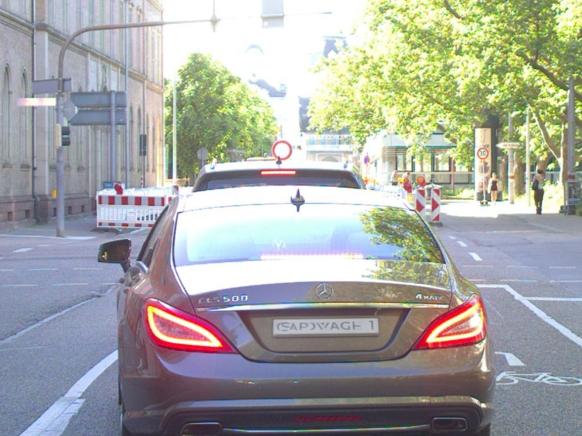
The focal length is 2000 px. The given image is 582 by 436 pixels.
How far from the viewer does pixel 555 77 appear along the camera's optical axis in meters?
74.4

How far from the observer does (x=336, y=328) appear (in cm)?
926

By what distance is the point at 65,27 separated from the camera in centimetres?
6042

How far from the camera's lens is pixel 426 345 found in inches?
363

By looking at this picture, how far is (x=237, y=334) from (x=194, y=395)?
35cm

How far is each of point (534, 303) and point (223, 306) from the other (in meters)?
14.3

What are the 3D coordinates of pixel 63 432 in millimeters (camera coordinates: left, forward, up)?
(1346, 11936, -1267)

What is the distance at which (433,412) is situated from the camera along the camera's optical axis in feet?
30.3

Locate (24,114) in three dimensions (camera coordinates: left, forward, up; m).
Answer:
(7.49, 56.57, 2.91)

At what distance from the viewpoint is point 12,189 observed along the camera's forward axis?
176ft

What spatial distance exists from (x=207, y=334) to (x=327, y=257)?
0.92 meters

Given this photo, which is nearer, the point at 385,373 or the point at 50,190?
the point at 385,373

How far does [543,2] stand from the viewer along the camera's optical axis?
224ft

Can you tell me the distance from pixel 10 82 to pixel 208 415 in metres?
45.3

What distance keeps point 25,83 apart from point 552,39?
2093 cm

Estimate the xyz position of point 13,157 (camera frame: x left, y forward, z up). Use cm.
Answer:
(742, 5380, 160)

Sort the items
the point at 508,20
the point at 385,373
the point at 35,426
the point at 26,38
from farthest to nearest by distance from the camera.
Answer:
1. the point at 508,20
2. the point at 26,38
3. the point at 35,426
4. the point at 385,373

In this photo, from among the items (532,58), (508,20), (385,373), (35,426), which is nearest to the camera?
(385,373)

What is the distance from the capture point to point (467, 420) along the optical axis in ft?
30.3

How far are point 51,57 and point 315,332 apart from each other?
51788 mm

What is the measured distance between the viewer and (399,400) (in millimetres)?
9143

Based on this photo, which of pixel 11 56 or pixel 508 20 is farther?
pixel 508 20

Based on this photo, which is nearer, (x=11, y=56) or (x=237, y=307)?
(x=237, y=307)
